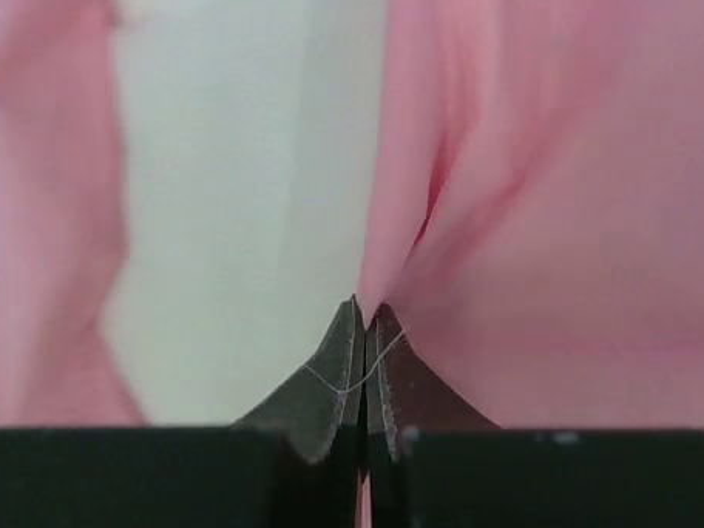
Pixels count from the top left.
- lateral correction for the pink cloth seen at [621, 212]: 0.092 meters to the right
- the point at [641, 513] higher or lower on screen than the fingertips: lower
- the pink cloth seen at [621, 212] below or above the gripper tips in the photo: above
